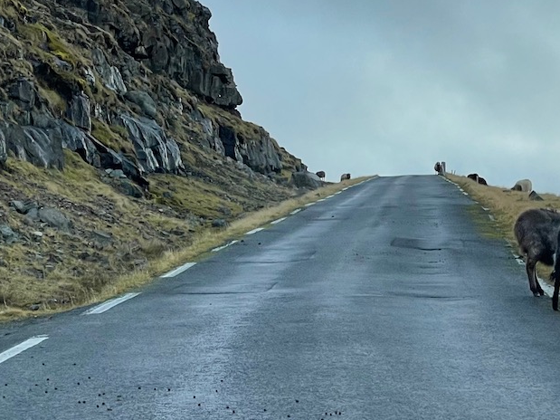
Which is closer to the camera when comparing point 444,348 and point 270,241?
point 444,348

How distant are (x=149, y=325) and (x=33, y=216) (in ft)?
49.2

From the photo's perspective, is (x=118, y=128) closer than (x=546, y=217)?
No

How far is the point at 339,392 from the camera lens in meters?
8.48

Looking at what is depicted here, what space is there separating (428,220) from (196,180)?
20.9 meters

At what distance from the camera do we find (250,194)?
55361mm

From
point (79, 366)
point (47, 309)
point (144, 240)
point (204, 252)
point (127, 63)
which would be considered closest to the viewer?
point (79, 366)

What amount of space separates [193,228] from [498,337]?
2419cm

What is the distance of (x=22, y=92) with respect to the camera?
38.0 m

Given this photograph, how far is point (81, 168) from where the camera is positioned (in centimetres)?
3738

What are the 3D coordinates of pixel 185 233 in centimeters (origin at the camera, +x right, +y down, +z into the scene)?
(-315, 75, 3364)

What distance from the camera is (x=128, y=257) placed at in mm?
24479

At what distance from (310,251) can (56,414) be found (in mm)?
16217

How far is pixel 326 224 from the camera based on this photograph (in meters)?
32.9

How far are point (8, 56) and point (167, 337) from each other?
30395mm

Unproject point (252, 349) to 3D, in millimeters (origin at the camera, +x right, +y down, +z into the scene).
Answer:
(-287, 1458, 10696)

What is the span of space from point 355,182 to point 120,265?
5232 centimetres

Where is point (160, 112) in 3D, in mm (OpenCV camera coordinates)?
(-7349, -6003, 61283)

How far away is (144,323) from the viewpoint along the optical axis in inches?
507

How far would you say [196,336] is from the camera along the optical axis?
11688 mm

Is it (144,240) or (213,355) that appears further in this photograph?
(144,240)

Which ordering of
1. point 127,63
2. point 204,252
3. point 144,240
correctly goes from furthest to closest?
1. point 127,63
2. point 144,240
3. point 204,252

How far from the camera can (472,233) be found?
28.0 meters
